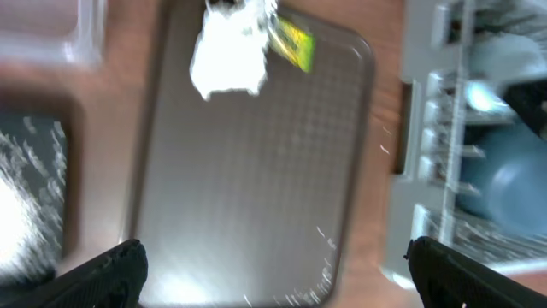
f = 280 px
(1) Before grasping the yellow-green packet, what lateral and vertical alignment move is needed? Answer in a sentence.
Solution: The alignment correction needed for the yellow-green packet in the gripper's own frame is 2.2 cm to the right and 4.4 cm up.
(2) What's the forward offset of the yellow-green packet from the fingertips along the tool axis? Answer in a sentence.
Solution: The fingertips would come level with the yellow-green packet after a forward move of 31.9 cm.
